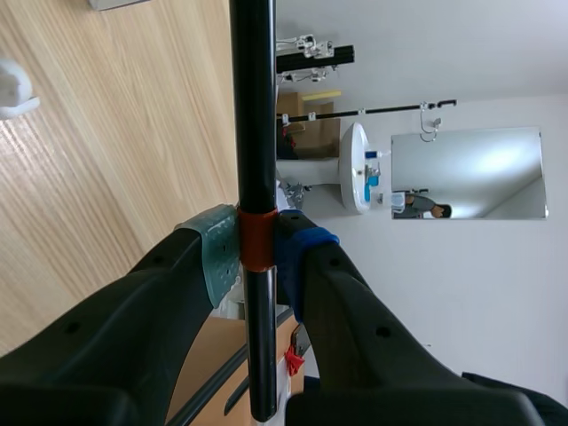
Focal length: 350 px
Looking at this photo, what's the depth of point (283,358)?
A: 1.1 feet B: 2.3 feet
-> B
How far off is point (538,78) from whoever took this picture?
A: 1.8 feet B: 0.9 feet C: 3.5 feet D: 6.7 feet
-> D
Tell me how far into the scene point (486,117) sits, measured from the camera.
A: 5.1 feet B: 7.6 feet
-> B
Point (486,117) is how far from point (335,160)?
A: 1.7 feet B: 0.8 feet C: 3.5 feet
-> C
